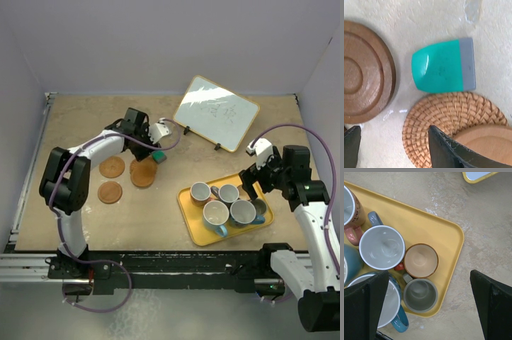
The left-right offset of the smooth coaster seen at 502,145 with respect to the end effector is 10.3 centimeters right.
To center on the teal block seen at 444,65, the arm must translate right.
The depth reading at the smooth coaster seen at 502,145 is 16.5 centimeters.
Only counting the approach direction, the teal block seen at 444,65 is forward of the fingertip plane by 3.7 centimeters.
